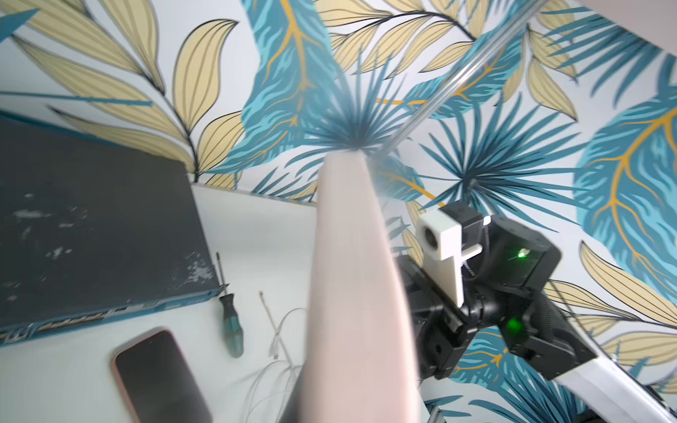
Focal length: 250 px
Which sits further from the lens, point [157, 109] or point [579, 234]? point [579, 234]
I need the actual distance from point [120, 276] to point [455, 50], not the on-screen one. 91.7 cm
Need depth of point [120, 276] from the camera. 34.6 cm
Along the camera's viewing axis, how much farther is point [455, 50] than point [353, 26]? 20.6 cm
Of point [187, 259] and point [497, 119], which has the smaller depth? point [187, 259]
